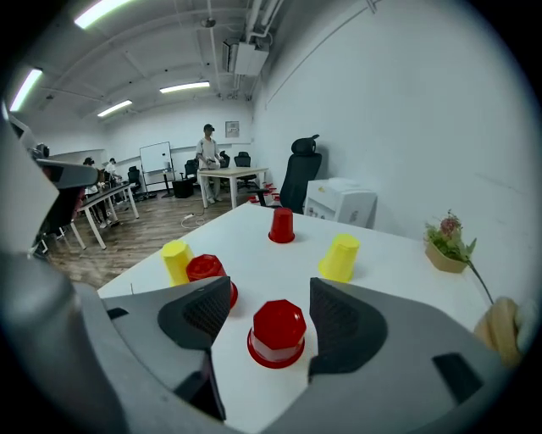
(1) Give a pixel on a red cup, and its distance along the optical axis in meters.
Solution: <281, 225>, 0.314m
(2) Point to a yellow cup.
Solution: <176, 258>
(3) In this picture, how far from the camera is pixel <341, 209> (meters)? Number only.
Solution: 0.552
